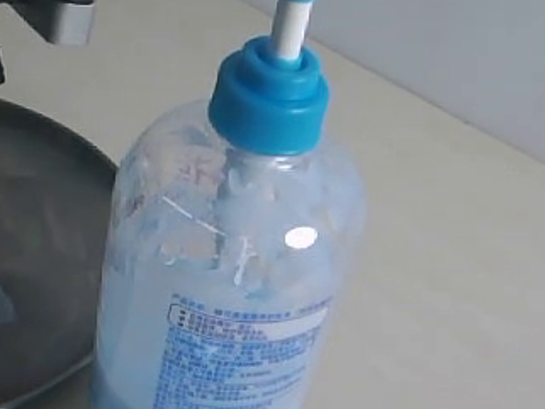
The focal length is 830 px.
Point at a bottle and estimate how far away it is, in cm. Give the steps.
Position in the image: (236, 211)
Opposite edges: (118, 177), (350, 258)
Size in pixels = √((350 − 118)² + (258 − 177)²) = 246 px
True size ≈ 8.0 cm
Distance = focal length × true size ÷ size in pixels = 830 × 8.0 ÷ 246 = 27.0 cm
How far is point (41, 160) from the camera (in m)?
0.518
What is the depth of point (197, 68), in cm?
63.7
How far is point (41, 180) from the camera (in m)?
0.506
